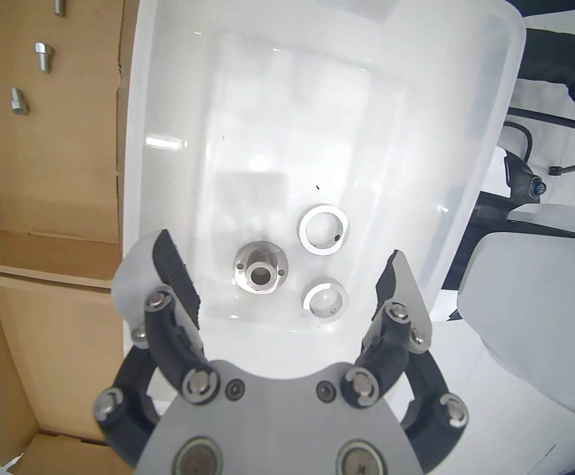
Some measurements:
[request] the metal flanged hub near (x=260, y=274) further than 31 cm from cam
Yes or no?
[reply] no
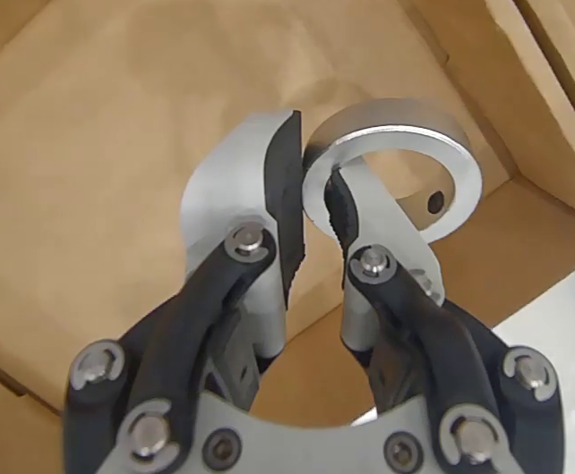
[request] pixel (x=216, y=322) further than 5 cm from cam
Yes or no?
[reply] yes
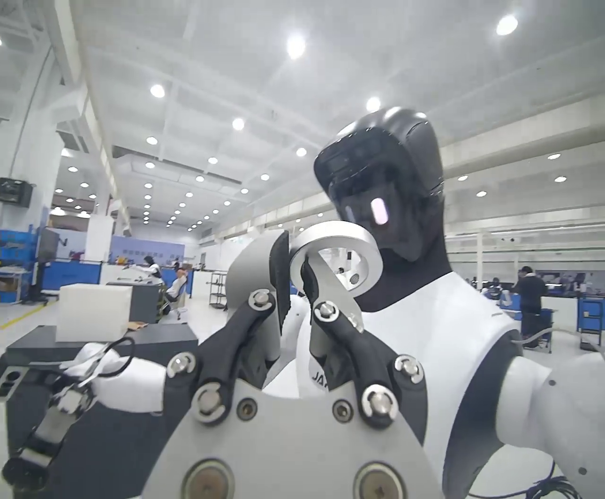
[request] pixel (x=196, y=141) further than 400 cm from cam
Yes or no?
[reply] yes
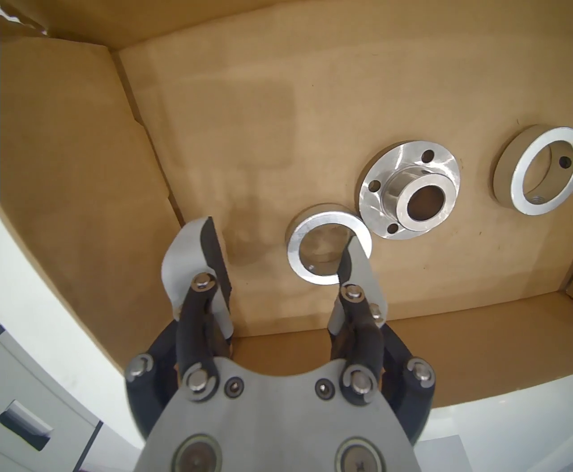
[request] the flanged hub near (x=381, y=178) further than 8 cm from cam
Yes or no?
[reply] yes
